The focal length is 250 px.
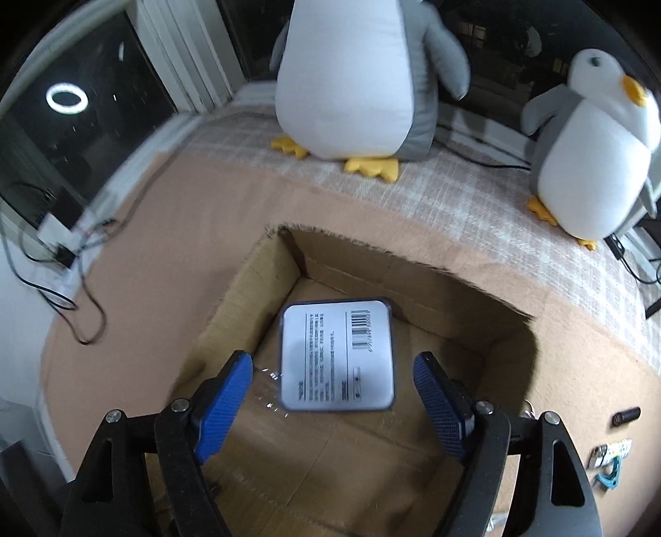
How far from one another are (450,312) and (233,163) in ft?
0.982

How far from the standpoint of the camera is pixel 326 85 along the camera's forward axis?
17.1 centimetres

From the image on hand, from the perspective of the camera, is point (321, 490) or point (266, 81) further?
point (266, 81)

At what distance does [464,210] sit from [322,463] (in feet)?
0.803

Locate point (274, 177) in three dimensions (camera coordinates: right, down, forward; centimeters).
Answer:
(-6.3, -11.9, 25.7)

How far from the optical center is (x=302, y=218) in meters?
0.229

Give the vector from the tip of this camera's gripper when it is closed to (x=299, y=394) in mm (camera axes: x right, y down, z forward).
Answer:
(-20, 27, 10)

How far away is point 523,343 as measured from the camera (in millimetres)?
108

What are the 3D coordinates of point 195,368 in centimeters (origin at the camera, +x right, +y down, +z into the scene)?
(-7.8, 4.7, 12.6)

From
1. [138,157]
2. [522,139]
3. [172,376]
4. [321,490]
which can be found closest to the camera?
[321,490]

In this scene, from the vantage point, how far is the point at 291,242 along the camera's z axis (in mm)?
163

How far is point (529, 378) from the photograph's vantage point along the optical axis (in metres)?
0.094

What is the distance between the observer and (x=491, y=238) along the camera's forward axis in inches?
7.78

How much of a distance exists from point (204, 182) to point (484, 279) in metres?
0.330

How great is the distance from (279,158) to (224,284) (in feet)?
0.545

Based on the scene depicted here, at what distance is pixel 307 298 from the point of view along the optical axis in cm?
19.1

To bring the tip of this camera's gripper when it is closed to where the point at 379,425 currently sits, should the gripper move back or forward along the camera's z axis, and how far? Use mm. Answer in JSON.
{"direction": "forward", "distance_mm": 20}

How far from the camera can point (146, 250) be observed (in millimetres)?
251

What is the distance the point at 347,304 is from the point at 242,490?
0.540 feet

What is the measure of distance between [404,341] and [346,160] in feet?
0.643

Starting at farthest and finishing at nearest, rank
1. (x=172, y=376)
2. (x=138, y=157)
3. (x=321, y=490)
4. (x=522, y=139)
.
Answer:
(x=138, y=157) → (x=522, y=139) → (x=172, y=376) → (x=321, y=490)

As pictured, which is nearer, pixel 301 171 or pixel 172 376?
pixel 172 376

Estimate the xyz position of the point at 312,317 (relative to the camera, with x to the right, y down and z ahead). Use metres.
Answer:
(-0.012, 0.019, 0.157)

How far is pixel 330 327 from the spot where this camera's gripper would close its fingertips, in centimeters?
2.6

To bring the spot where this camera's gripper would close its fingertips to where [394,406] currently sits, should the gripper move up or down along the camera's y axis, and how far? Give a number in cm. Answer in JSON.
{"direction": "down", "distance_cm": 4.3}

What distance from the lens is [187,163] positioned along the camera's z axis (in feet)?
1.017

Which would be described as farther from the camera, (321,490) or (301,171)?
(301,171)
